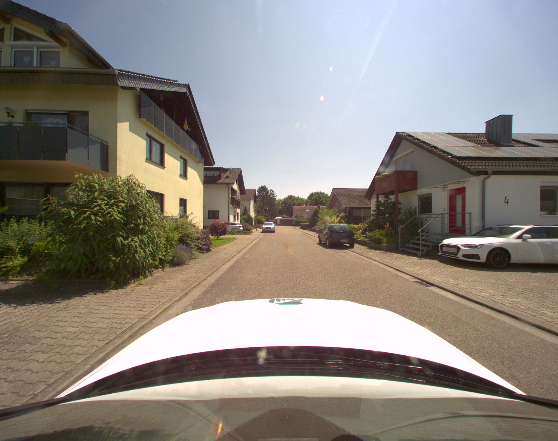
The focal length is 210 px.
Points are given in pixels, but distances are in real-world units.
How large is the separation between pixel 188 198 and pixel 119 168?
21.7 ft

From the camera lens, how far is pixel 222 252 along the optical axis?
32.5 feet

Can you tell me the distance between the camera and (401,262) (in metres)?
7.77

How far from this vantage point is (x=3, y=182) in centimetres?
819

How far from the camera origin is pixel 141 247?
5070 mm

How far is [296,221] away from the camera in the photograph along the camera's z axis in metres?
65.6

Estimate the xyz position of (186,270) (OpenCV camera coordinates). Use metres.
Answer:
(-2.85, 1.50, 6.18)

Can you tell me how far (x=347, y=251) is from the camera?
10602 millimetres

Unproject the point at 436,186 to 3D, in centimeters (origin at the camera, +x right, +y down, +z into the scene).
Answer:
(812, -170, 1105)

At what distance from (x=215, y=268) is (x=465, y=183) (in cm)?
1115

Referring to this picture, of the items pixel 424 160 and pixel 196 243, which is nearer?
pixel 196 243

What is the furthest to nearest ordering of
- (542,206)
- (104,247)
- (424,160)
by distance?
(424,160) > (542,206) > (104,247)

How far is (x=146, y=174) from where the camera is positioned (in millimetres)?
10166

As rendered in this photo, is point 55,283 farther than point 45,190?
No

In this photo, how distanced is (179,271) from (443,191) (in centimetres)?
1246

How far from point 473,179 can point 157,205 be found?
12.2 metres

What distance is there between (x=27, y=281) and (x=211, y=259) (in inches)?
177

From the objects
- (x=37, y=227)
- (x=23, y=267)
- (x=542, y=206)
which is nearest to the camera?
(x=23, y=267)

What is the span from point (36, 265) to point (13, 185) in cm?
587

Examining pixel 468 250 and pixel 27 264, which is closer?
pixel 27 264

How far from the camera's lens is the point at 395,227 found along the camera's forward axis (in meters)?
12.0

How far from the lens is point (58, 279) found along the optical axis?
4812mm

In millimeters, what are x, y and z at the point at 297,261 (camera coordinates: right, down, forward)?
(519, 1523, 7611)
